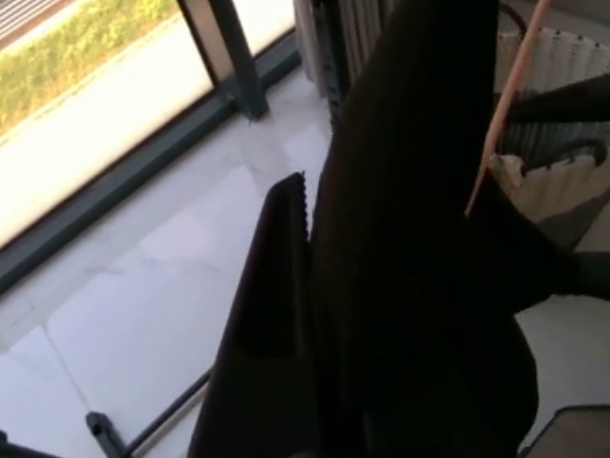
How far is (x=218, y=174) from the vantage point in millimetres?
1186

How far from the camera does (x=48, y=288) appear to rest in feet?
3.64

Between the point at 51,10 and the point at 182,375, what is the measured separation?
2624 mm

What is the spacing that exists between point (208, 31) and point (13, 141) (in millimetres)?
2270

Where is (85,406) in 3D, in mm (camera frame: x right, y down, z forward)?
(-409, 331, 985)

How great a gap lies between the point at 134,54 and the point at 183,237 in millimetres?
2232

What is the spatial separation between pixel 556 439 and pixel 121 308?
78.4 centimetres

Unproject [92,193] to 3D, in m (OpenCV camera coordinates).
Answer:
(-0.474, -0.079, 1.160)

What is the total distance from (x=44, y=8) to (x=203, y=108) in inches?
85.92

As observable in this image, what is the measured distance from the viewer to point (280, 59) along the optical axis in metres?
1.24

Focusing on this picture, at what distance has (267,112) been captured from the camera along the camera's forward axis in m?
1.24

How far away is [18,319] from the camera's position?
1.08 meters

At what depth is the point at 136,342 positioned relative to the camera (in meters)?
1.03

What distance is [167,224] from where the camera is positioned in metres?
1.15

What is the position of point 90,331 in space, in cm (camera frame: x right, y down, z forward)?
(-42.9, 20.4, 105.5)

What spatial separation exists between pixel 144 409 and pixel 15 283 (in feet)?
1.37

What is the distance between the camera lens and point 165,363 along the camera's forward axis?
1.01 meters

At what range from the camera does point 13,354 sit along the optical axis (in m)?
1.05
